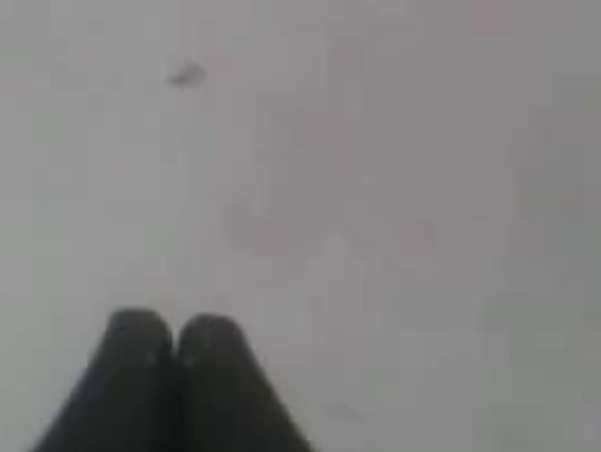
**Question:** From the camera, how far is the point at column 303, row 214? Answer in centimetres. Roughly is fine. Write numbers in words.
**Answer:** twenty-six centimetres

**Question:** Work out how far the point at column 498, row 65 is from the camera's viewpoint. Answer in centimetres. Roughly is fine. Write numbers in words.
**Answer:** twenty-seven centimetres

**Question:** Determine whether the point at column 51, row 115 is positioned at a distance of less than 50 centimetres from the camera. Answer yes or no.
**Answer:** yes

